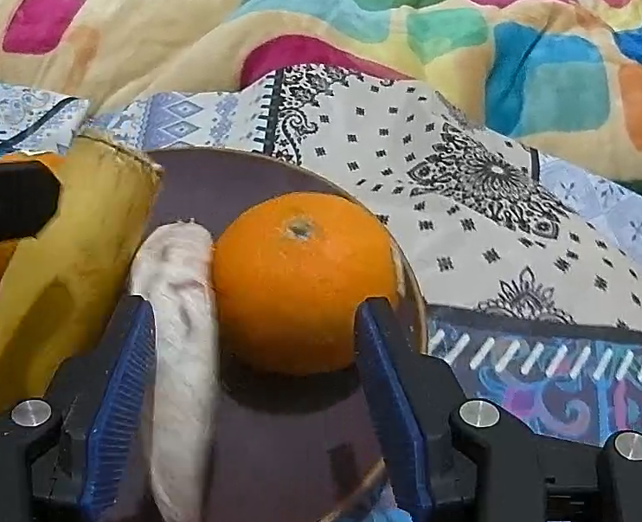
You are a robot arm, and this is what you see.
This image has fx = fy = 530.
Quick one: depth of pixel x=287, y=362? 0.161 m.
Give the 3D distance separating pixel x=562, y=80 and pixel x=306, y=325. 0.382 m.
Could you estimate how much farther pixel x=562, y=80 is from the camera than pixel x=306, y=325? 0.263 m.
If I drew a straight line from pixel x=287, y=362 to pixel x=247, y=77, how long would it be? 0.277 m.
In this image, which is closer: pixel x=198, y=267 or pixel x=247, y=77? Pixel x=198, y=267.
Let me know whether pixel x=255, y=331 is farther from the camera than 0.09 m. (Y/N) Y.
